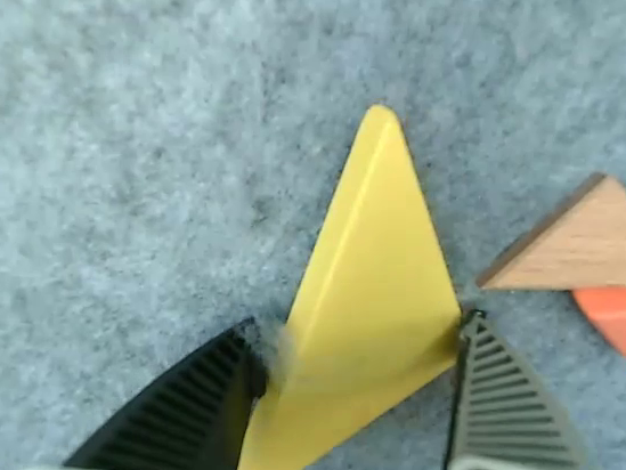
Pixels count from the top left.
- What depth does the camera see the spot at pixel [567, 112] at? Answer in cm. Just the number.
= 10.0
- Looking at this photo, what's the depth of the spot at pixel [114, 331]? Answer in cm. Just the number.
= 10.3
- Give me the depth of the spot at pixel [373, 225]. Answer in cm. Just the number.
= 9.4
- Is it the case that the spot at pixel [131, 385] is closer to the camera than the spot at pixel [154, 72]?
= No
